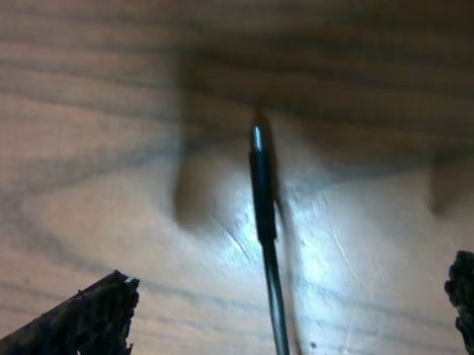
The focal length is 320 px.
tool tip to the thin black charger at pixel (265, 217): 0.028 m
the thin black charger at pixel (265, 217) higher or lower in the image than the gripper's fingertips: higher
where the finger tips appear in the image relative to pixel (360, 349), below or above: above
